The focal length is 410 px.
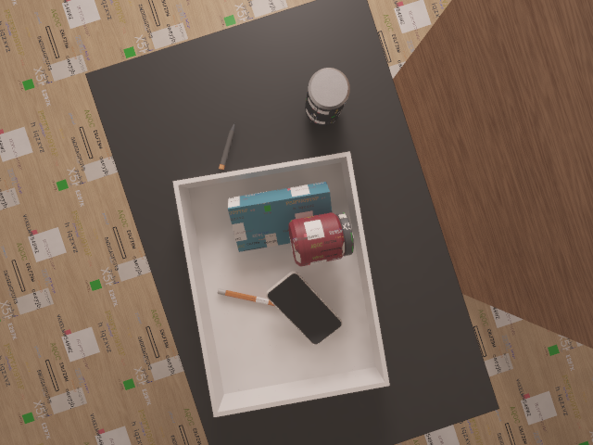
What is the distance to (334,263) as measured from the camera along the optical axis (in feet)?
2.522

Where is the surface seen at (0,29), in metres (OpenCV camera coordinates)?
(-1.112, -0.725, 1.558)

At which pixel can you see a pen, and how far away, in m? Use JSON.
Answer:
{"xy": [227, 147], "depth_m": 0.757}

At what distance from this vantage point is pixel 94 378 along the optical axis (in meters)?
1.573

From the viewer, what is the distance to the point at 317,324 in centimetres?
74.9

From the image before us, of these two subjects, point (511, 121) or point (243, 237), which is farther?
point (511, 121)

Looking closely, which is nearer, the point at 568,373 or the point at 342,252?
the point at 342,252

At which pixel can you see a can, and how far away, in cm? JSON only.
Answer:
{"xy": [326, 95], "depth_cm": 64.8}

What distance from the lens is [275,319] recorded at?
0.767 m

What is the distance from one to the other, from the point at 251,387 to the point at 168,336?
3.006ft

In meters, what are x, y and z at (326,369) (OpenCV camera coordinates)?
(0.056, 0.272, 0.770)

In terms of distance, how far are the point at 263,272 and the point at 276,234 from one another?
0.289 ft

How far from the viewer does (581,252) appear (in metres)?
0.838

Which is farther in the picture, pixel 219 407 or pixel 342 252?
pixel 219 407

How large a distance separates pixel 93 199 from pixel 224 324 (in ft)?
3.483

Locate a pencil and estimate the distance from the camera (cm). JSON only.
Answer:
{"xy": [245, 297], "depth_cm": 75.6}

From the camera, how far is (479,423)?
5.273 feet

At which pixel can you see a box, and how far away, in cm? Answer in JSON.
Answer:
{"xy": [274, 213], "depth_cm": 69.9}

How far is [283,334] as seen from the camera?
30.21 inches

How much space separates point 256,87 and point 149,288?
3.502 feet

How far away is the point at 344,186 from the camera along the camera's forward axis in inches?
30.25
